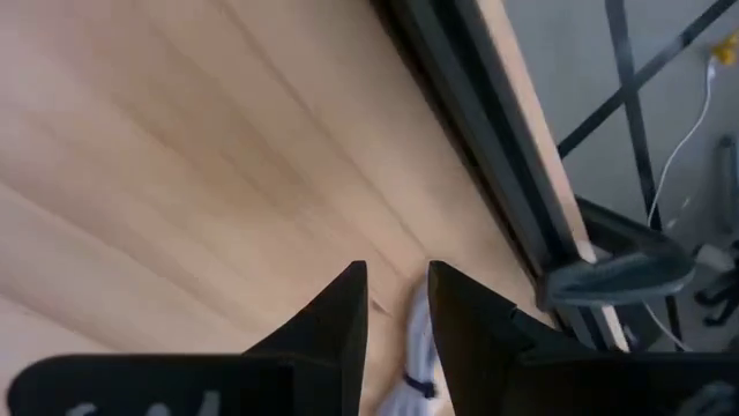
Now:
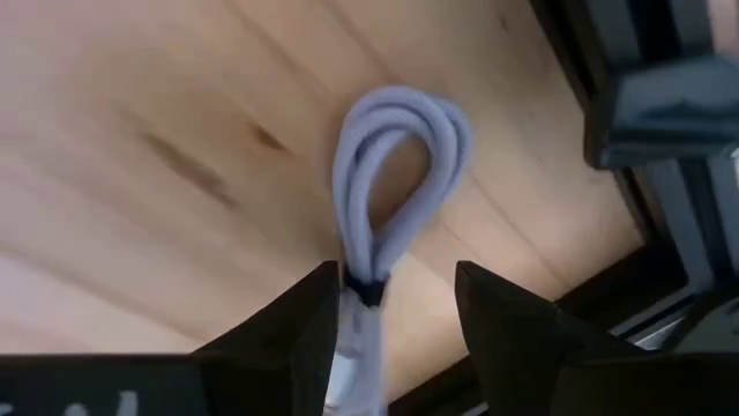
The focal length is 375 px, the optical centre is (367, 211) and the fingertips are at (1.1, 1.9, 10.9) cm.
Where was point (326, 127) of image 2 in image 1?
[403, 295]
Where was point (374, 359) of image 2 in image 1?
out of view
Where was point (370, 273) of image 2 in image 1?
[429, 377]
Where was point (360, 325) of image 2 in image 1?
[421, 413]
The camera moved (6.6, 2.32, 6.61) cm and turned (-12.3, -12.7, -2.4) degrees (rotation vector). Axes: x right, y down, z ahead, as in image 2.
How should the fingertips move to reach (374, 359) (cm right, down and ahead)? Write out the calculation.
Match in image 1: out of view, so can't triangulate
Estimated depth ≈ 12.6 cm
Right of the camera = (x - centre x) × depth / focal length = (374 - 367) × 12.6 / 375 = 0.2 cm
Down from the camera = (y - centre y) × depth / focal length = (359 - 211) × 12.6 / 375 = 5.0 cm
From the fingertips = (right, down, depth) - fingertips = (0.2, 5.0, 12.6) - (1.1, 1.9, 10.9) = (-0.9, 3.1, 1.7) cm
Between the fingers? no
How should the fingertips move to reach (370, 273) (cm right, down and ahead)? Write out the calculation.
Match in image 1: (429, 377)
Lens distortion: small
Without the rotation = (429, 377) rotated by (12.3, 12.7, 2.4) degrees = (506, 298)
Parallax in x = 506 - 370 = 136 px
Pixels from centre = 506 - 367 = 139 px
Depth = (focal length × move right - pixels from centre × move ahead) / parallax = (375 × 6.6 - 139 × 6.61) / 136 = (2475 - 918.79) / 136 = 1556.21 / 136 = 11.4 cm
Right of the camera = (x - centre x) × depth / focal length = (370 - 367) × 11.4 / 375 = 0.1 cm
Down from the camera = (y - centre y) × depth / focal length = (273 - 211) × 11.4 / 375 = 1.9 cm
From the fingertips = (right, down, depth) - fingertips = (0.1, 1.9, 11.4) - (1.1, 1.9, 10.9) = (-1.0, 0.0, 0.5) cm
Between the fingers? maybe
